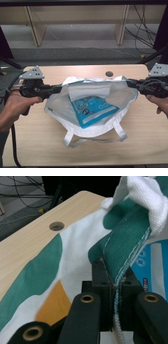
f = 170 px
Prompt: What's the depth of pixel [120, 279] in this frame? Answer in a sentence.
Response: From the viewpoint of this photo, pixel [120, 279] is 8.6 centimetres away.

Prompt: Camera distance of pixel [85, 301]? Answer in a sentence.
Response: In camera coordinates, pixel [85, 301] has a depth of 7.0 centimetres.

Prompt: Relative to the camera, is pixel [1, 228] nearer than pixel [10, 320]?
Response: no

Prompt: Looking at this photo, is pixel [136, 185] or pixel [53, 192] farther from where the picture was taken? Answer in a sentence.
Response: When pixel [136, 185] and pixel [53, 192] are compared by camera distance, the farther is pixel [53, 192].

